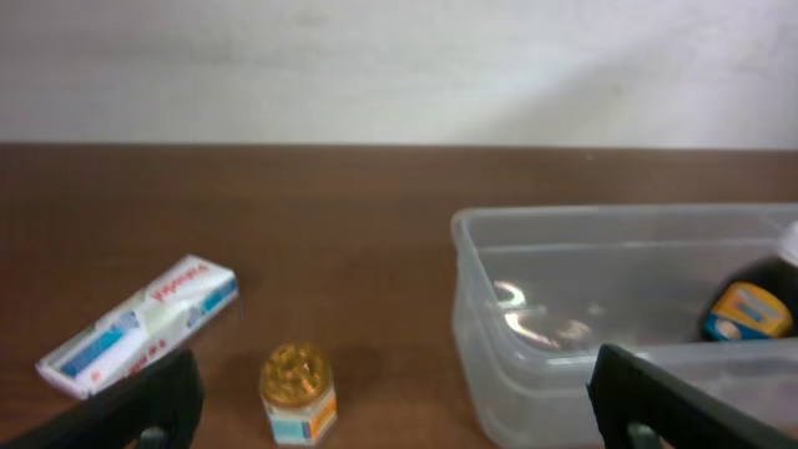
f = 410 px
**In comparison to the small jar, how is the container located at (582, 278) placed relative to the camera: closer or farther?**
farther

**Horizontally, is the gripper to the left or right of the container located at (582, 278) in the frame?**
left

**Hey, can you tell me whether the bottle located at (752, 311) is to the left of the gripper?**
no

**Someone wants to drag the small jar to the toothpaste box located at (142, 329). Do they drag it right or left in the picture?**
left

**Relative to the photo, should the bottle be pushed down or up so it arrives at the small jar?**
down

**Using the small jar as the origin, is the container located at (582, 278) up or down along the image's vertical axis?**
up

